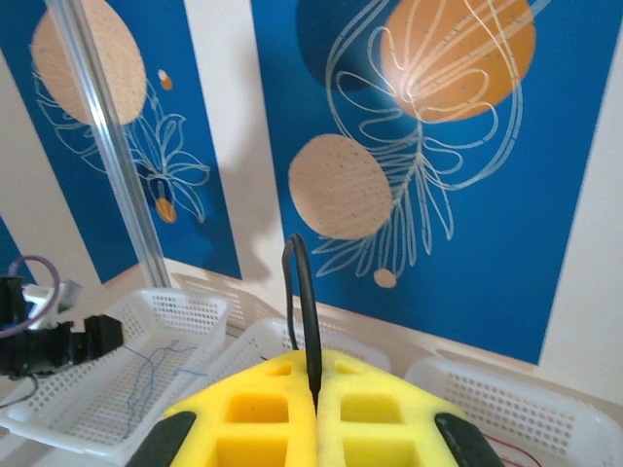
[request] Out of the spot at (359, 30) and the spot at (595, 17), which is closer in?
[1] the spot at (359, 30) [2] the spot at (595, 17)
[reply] [2]
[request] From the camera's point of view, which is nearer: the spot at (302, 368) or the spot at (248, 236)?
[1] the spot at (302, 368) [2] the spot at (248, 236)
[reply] [1]
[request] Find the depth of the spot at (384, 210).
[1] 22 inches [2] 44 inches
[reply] [1]
